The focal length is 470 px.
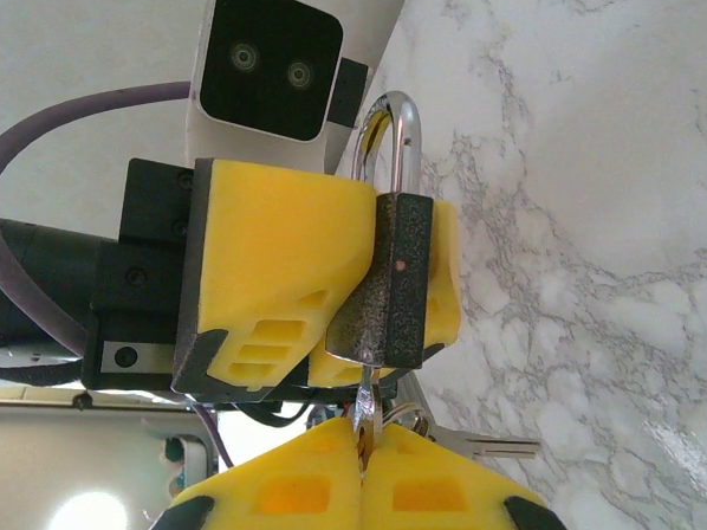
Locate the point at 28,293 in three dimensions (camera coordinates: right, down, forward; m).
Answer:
(-0.090, 0.008, 0.129)

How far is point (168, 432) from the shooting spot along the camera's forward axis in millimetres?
1842

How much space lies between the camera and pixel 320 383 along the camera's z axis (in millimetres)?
123

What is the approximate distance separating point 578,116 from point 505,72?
0.082m

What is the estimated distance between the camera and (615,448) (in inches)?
7.85

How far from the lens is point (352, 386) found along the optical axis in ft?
0.412

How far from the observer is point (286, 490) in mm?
69

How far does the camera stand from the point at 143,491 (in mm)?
2598

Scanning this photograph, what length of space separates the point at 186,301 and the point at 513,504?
0.248 ft

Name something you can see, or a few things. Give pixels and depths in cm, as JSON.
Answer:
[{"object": "dark padlock", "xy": [400, 277], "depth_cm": 7.2}, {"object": "key", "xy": [367, 401], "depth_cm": 8.9}]

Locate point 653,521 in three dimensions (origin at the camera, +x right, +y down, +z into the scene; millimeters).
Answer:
(119, 102, 181)

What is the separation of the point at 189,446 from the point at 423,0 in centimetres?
173.2

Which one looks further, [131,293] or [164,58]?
[164,58]

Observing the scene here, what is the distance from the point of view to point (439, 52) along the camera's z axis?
39.5 centimetres

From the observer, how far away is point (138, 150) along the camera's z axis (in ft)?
1.895

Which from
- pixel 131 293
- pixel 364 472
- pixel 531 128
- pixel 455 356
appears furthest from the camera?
pixel 455 356

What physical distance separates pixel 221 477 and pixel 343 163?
51.0cm

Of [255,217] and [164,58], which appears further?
[164,58]
